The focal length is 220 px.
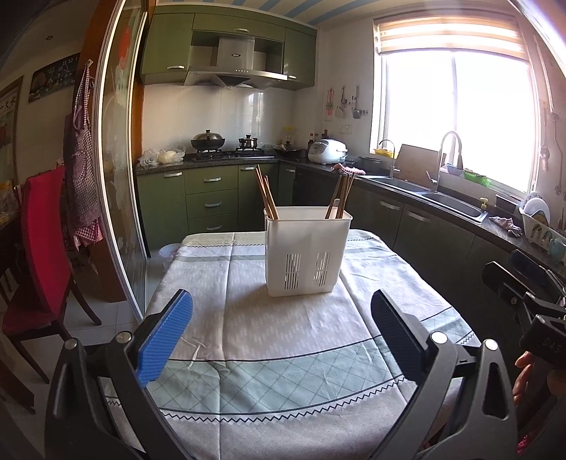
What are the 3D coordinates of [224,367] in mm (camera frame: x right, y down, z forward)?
(-77, 184, 248)

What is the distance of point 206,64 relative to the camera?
1626 mm

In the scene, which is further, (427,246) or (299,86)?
(299,86)

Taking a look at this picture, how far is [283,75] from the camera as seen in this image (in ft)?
5.440

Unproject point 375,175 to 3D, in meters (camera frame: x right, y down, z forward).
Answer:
(0.659, -0.395, 1.395)

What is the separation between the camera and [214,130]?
202.0cm

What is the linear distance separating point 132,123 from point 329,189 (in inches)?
66.01

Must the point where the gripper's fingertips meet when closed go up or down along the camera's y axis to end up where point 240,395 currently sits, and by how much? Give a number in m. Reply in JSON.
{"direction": "down", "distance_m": 0.168}

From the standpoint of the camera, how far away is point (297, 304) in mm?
379

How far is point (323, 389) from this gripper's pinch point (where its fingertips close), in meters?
0.201

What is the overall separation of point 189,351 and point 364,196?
45.37 inches

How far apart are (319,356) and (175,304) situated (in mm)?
257

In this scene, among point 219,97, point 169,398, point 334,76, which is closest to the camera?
point 169,398

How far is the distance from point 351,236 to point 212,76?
6.195 ft

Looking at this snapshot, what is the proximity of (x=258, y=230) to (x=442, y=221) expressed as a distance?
1.662 m

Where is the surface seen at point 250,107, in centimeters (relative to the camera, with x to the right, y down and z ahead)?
(-33.6, -136.7, 210.6)

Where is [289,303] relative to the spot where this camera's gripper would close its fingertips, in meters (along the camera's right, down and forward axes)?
(0.016, 0.095, 0.251)

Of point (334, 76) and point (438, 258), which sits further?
point (334, 76)

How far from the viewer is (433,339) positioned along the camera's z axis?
2.40 inches

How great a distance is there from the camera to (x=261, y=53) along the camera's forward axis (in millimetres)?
1851

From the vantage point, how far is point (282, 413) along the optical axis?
193 millimetres

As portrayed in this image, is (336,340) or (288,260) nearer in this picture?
(336,340)

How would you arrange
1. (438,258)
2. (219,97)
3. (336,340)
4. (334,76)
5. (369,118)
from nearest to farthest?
(336,340)
(438,258)
(369,118)
(334,76)
(219,97)

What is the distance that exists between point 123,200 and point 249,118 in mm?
1655

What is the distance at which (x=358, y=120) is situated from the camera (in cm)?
169.4

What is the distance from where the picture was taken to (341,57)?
1597 millimetres

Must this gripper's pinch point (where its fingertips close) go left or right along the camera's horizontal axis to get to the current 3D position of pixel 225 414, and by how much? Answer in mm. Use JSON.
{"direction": "left", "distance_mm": 65}
